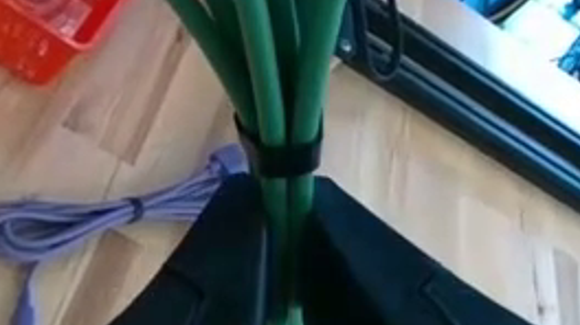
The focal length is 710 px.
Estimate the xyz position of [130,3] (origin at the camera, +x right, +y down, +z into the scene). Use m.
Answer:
(-0.102, -0.102, 0.441)

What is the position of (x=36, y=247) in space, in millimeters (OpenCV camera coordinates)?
(-114, 38, 316)

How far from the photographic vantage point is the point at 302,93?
8.8cm

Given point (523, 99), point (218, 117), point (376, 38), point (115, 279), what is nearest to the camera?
point (115, 279)

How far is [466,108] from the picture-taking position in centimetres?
56.6

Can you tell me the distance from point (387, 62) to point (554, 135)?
176 millimetres

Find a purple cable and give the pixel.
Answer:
[108, 225]

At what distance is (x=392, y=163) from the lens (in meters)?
0.507

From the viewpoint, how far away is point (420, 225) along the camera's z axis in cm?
48.9

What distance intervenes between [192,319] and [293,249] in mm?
30

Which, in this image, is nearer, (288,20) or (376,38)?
(288,20)

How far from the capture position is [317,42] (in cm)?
8.7

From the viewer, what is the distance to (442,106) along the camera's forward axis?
21.87 inches

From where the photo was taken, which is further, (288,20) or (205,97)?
(205,97)

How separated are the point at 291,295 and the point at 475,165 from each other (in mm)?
485

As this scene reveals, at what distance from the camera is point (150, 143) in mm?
395

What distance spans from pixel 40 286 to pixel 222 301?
0.275 metres

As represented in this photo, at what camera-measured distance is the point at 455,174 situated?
54.0 cm
